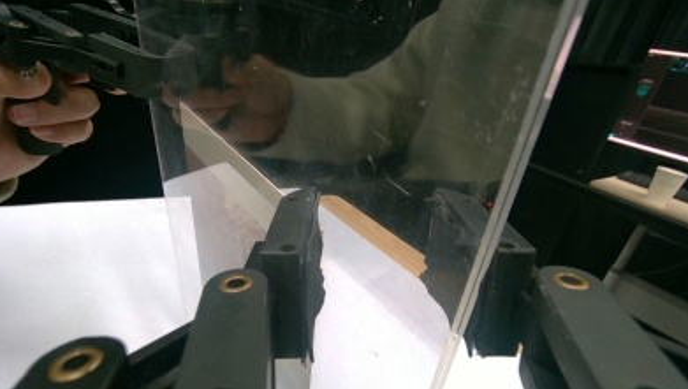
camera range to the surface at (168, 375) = 2.4 inches
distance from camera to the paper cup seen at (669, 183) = 42.3 inches
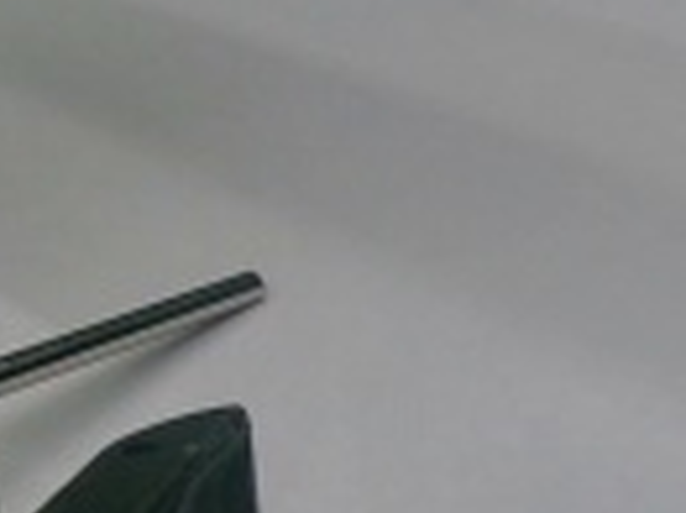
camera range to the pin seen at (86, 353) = 8.0 inches
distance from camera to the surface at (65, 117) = 11.5 inches
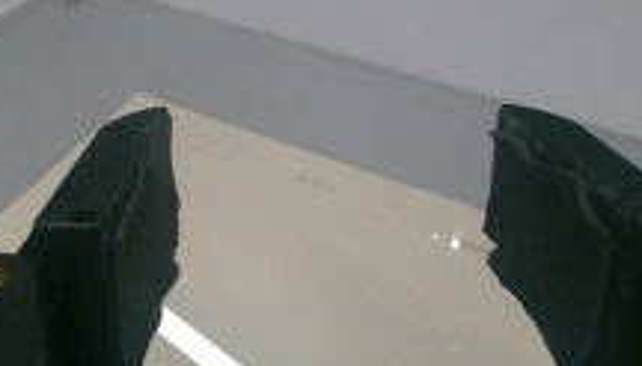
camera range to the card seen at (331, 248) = 8.1 inches
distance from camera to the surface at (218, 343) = 7.0 inches
